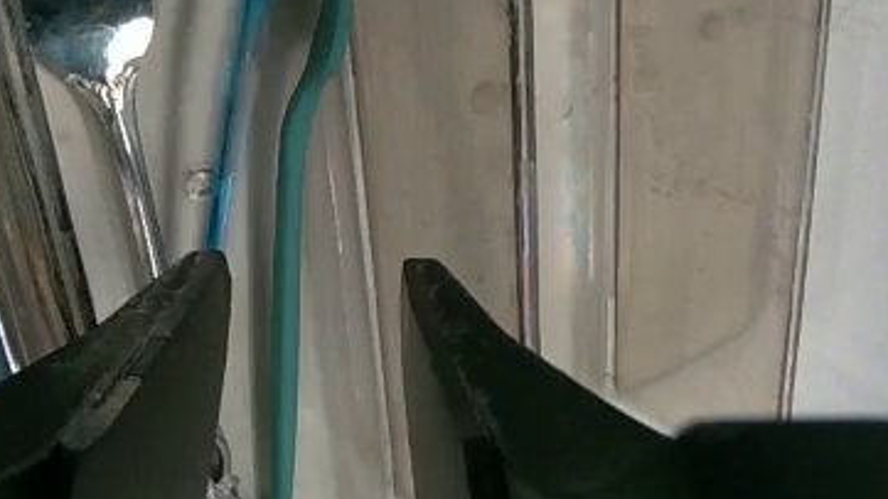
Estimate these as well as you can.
To be horizontally centred in the wrist-camera photo, does the silver fork located at (89, 3) need to move right or left?
=> Right.
Assess: does a 20 mm forward motion of the gripper take the fingertips past the silver fork located at (89, 3)? Reply YES or NO.
=> NO.
